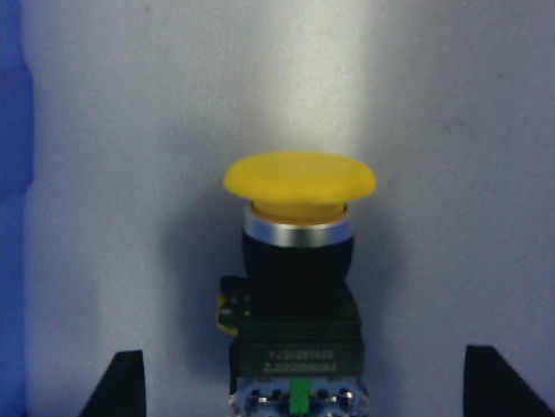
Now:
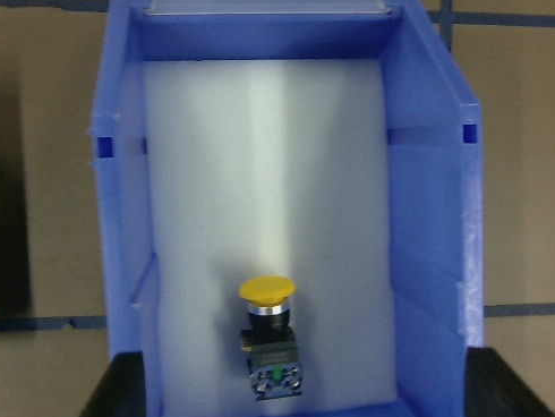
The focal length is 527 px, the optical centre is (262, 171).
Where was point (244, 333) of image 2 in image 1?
[227, 286]
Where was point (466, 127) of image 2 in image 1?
out of view
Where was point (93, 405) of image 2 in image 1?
on the gripper
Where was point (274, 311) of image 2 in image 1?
[313, 238]
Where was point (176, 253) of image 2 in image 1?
[76, 66]
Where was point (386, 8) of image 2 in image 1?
out of view
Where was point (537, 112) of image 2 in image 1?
out of view
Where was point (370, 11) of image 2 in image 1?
out of view
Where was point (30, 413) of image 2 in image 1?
out of view
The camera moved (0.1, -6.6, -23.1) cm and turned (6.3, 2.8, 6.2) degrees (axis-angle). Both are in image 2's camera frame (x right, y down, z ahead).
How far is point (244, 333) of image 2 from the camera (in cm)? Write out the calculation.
In image 1: (227, 286)
Lens distortion: small
Without the rotation = (227, 286) rotated by (-6.3, -2.8, -6.2) degrees = (216, 354)
Parallax in x = 216 − 244 = -28 px
Pixels from centre = 216 − 262 = -46 px
Depth = (focal length × move right − pixels from centre × move ahead) ÷ parallax = (527 × 0.1 − (-46) × (-23.1)) ÷ (-28) = (52.7 − 1062.6) ÷ (-28) = -1009.9 ÷ (-28) = 36.1 cm
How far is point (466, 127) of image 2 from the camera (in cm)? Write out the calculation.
In image 1: out of view, so can't triangulate
Depth by eye ≈ 28.7 cm
